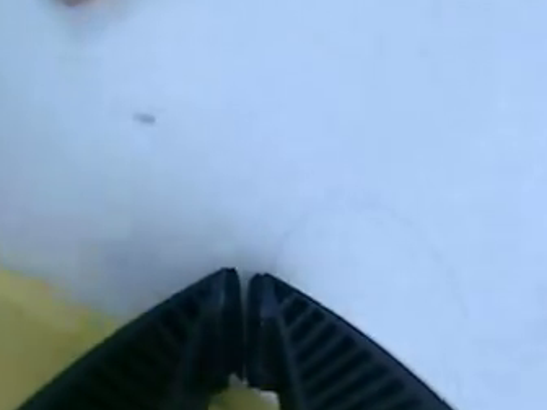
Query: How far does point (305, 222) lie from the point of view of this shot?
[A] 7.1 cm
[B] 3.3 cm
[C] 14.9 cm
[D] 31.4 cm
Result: [C]
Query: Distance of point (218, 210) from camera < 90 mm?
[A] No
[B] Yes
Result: [A]
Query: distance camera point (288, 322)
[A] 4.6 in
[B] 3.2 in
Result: [A]
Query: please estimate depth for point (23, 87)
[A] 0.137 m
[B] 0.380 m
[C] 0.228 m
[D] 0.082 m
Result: [A]
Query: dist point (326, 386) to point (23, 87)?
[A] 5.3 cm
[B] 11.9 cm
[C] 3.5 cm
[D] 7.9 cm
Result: [D]
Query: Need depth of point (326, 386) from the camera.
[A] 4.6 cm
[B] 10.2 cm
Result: [B]
